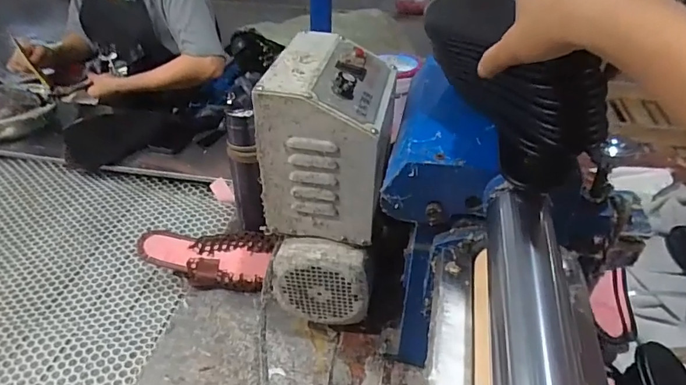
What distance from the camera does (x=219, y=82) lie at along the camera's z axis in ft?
4.05

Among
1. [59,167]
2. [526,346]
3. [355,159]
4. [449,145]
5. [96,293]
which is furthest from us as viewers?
[59,167]

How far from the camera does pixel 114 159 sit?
1.04 m

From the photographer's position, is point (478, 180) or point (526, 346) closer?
point (526, 346)

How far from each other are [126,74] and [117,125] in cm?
15.1

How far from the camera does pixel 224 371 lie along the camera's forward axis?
63.5 cm

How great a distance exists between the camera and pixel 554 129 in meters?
0.41

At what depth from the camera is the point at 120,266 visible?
2.682 feet

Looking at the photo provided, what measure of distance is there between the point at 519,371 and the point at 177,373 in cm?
49.6

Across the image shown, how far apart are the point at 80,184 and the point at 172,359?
0.52m

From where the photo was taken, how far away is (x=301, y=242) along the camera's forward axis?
60.9cm

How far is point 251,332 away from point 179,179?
0.47 m

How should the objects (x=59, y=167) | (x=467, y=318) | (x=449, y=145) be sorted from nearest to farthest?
(x=467, y=318), (x=449, y=145), (x=59, y=167)

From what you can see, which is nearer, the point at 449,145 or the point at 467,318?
the point at 467,318

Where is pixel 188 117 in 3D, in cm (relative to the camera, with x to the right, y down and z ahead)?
(-37.7, -18.3, 114.2)

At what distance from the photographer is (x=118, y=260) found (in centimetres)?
82.6

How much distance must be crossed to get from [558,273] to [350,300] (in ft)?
1.07

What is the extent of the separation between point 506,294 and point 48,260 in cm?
80.2

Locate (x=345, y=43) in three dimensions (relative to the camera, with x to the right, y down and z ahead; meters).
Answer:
(0.003, -0.195, 0.612)

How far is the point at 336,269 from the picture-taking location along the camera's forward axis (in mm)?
594

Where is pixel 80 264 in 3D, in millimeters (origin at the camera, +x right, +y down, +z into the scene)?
(-458, 127, 817)

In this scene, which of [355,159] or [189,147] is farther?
[189,147]

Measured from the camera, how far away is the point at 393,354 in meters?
0.63
